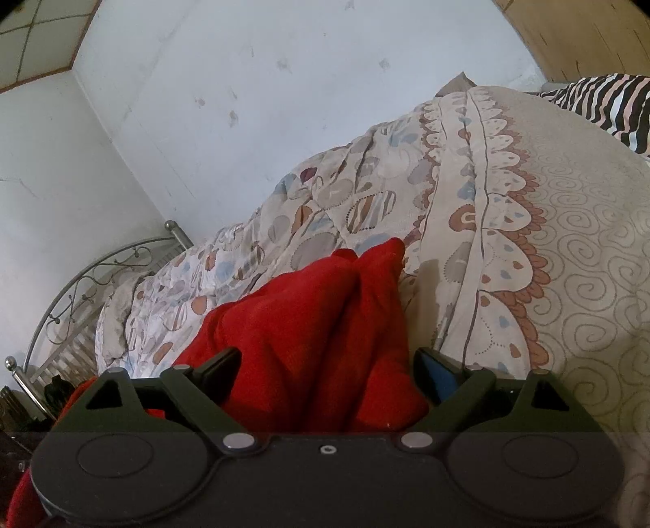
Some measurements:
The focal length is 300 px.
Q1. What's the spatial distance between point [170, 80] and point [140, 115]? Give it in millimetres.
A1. That's roughly 373 mm.

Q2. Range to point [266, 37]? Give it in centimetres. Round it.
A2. The camera is 108 cm from point [266, 37].

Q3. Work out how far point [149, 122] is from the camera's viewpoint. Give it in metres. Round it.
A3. 1.52 m from the camera.

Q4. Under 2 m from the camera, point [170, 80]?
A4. Yes

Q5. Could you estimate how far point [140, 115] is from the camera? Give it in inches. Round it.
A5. Its depth is about 59 in.

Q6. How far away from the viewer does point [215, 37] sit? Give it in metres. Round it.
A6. Close to 1.12 m.

